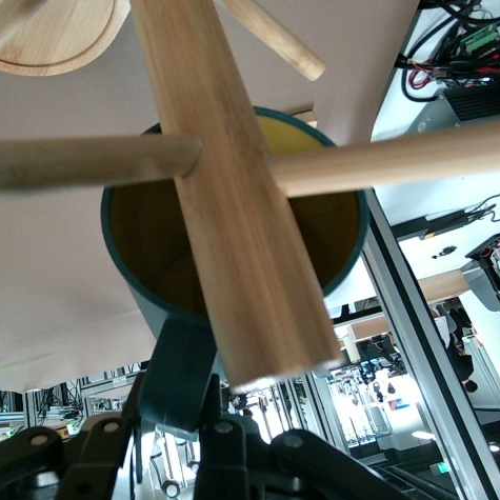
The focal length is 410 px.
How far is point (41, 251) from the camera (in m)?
0.62
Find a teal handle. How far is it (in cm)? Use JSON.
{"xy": [183, 384], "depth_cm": 12.1}
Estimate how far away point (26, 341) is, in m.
1.05
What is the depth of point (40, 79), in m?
0.34
